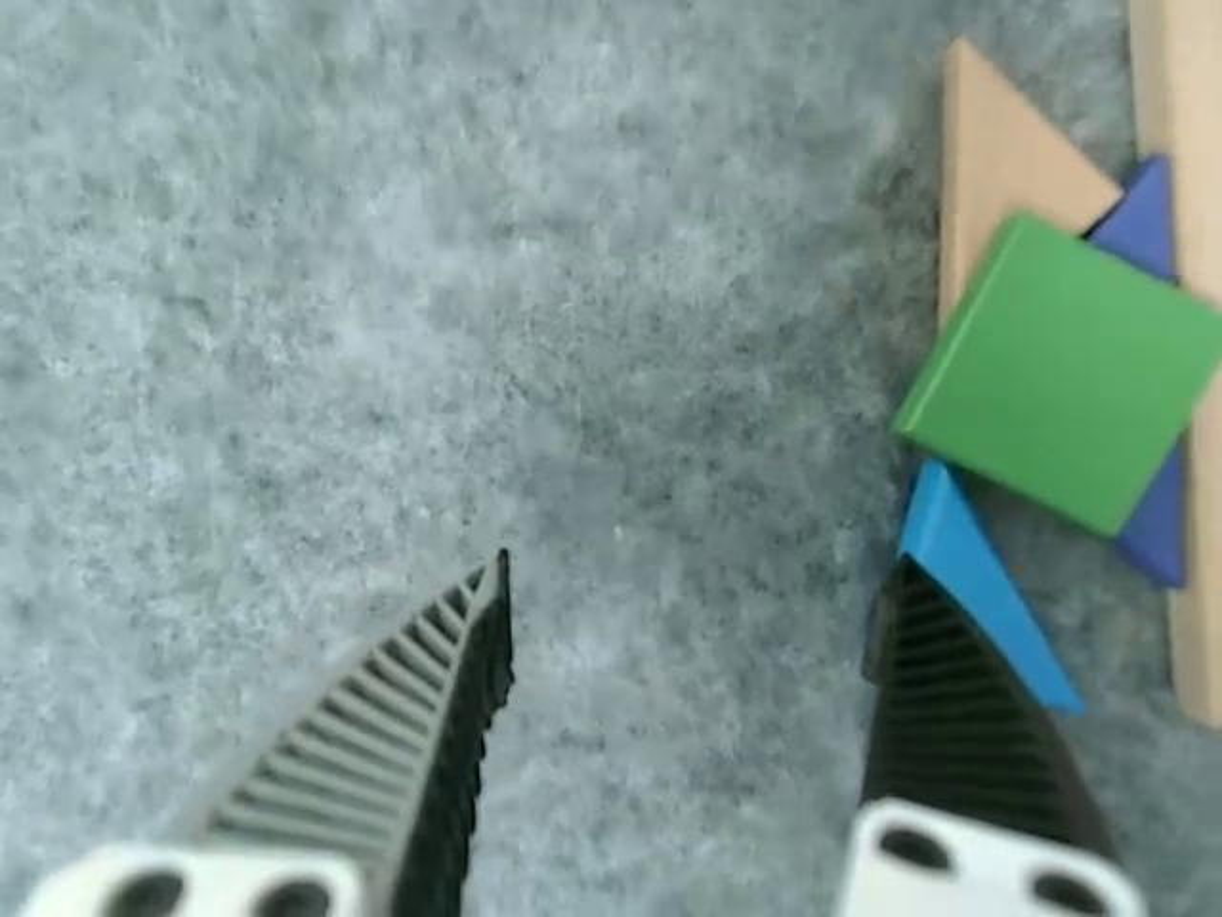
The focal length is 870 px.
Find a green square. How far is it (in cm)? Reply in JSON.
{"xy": [1062, 381], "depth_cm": 12.4}
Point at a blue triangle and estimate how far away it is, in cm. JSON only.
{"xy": [944, 535], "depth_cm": 13.0}
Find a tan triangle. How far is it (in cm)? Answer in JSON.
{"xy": [1007, 163], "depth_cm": 13.0}
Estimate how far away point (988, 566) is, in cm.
13.0
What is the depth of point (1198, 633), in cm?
12.9
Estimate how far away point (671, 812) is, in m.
0.149
